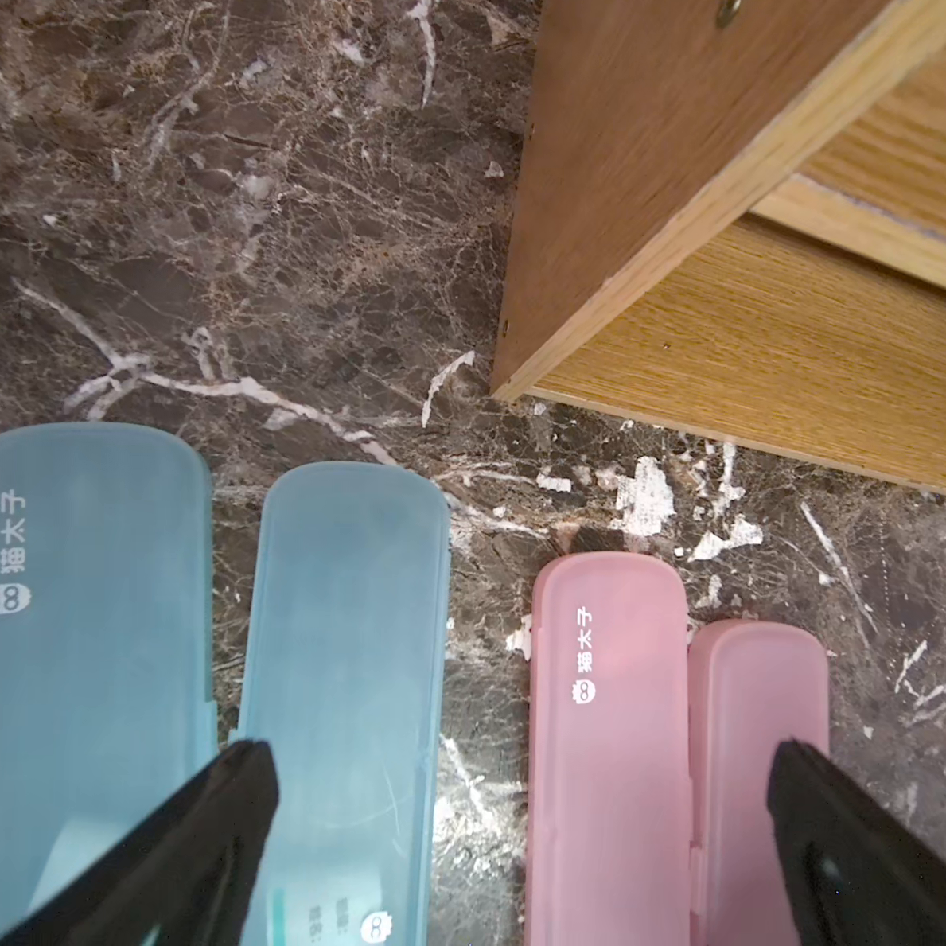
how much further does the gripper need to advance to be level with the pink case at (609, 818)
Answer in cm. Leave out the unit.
8.1
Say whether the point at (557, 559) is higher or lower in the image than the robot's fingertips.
Higher
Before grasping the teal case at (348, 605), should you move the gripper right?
Nope
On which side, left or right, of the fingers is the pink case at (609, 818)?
right
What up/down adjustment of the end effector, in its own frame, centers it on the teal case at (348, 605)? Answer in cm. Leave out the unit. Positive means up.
-5.4
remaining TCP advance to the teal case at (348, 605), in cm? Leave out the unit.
10.4
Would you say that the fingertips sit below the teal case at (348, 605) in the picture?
Yep
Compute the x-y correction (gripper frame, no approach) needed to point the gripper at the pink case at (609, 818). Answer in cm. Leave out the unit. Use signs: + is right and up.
3.9, -14.5
